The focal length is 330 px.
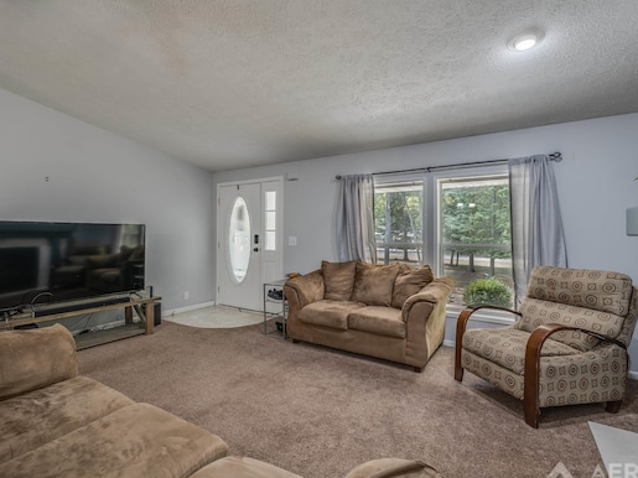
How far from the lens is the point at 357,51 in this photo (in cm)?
235

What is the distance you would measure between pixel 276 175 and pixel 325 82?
238cm

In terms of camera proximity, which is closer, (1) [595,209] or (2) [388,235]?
(1) [595,209]

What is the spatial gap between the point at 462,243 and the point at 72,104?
462 centimetres

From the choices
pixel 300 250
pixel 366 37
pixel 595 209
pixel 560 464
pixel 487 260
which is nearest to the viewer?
pixel 560 464

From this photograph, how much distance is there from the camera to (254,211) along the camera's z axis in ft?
17.3

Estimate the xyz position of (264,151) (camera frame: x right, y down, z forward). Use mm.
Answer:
(-769, -1208, 4530)

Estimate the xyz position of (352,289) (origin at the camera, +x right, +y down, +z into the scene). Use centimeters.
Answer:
(38, 60, 399)

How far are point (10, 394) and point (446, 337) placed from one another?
376 centimetres

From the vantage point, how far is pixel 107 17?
217cm

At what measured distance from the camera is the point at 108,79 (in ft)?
9.70

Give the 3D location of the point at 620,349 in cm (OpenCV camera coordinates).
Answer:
(203, 75, 239)

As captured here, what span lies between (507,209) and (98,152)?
4878mm

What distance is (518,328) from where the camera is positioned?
2894 millimetres

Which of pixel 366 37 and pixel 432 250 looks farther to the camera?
pixel 432 250

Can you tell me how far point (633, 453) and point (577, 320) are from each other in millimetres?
881

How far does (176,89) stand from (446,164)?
2.93 meters

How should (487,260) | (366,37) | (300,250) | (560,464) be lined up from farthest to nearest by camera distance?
1. (300,250)
2. (487,260)
3. (366,37)
4. (560,464)

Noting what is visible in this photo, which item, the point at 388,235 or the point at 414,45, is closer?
the point at 414,45

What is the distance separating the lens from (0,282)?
9.70 feet

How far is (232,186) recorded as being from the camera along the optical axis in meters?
5.46

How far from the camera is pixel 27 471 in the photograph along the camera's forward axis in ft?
3.39

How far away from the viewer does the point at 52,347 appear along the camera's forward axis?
1.73m
